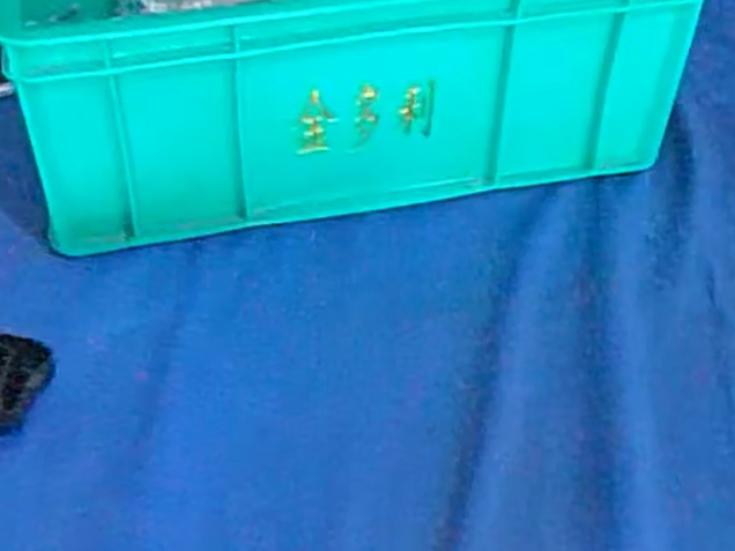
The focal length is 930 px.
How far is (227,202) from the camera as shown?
0.56m

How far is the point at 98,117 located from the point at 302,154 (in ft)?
0.40

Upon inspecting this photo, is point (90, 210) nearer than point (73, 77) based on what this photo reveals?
No

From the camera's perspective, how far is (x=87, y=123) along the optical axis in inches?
19.52

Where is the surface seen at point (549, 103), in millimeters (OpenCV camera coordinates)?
(112, -107, 578)

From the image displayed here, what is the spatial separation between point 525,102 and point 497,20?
0.07 metres

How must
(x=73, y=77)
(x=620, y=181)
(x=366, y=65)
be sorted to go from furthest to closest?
1. (x=620, y=181)
2. (x=366, y=65)
3. (x=73, y=77)

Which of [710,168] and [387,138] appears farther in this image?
[710,168]

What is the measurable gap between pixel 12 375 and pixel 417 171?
0.27 meters

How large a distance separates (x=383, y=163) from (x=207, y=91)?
0.403 ft

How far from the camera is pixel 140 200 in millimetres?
539

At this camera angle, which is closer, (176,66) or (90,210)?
(176,66)

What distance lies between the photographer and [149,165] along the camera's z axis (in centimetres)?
52.8

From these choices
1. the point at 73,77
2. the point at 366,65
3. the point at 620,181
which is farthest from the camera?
the point at 620,181

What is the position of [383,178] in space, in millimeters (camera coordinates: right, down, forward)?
(9, -61, 578)

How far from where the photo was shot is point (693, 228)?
581 millimetres

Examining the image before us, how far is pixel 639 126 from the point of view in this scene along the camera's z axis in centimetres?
60.5

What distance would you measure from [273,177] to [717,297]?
26.6 centimetres

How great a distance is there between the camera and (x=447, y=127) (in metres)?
0.57

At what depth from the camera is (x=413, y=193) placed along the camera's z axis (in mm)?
591

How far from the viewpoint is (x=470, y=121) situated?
1.875ft

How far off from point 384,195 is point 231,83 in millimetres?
129

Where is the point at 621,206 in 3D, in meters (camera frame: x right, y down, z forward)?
(0.159, -0.045, 0.597)
